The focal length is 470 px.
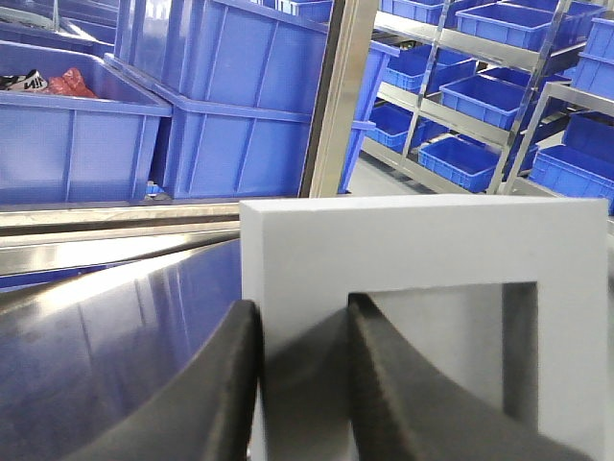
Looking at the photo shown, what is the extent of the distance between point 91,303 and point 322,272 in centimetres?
58.9

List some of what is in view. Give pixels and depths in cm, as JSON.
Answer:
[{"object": "matte gray recessed block", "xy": [423, 240], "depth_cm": 11.3}, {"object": "tabletop", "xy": [115, 327], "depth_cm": 58.8}, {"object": "far-edge deep blue plastic bin", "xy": [240, 125], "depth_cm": 80.7}]

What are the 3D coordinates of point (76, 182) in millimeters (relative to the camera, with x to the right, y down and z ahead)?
(-330, -40, 709)

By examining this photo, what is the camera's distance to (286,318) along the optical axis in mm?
108

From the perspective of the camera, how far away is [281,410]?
0.11m

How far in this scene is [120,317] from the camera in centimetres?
60.5

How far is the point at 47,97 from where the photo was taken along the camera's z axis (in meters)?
0.62

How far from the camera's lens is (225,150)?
2.680 ft

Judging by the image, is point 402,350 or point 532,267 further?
point 532,267

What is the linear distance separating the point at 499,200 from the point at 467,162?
10.161 ft

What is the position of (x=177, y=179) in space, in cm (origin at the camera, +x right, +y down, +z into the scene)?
(-19.9, -5.1, 78.5)

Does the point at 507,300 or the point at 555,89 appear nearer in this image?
the point at 507,300

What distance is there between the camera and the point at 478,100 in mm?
2863

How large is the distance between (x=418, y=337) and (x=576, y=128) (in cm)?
291.7

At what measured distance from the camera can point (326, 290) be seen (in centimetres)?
10.9

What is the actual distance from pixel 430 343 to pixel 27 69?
0.97 m

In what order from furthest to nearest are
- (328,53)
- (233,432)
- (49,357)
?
(328,53), (49,357), (233,432)

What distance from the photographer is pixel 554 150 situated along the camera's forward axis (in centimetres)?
258.4
